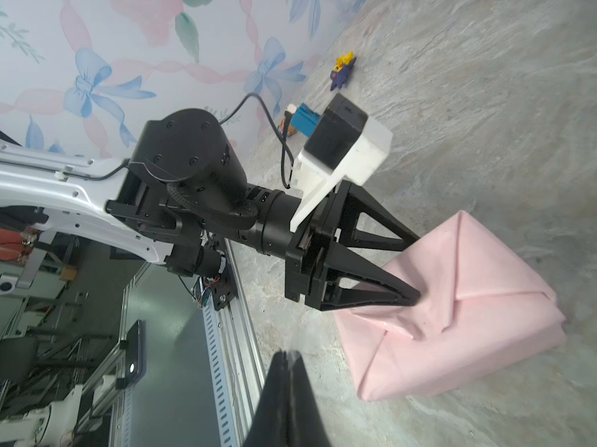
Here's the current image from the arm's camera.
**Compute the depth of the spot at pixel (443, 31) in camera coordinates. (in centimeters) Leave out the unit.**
42.9

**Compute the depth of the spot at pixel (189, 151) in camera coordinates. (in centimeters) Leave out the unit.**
16.5

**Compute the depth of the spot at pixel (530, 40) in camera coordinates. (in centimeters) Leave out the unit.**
33.8

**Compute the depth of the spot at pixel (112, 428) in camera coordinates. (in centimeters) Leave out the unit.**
66.2

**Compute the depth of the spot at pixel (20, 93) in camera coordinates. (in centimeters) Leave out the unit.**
49.5

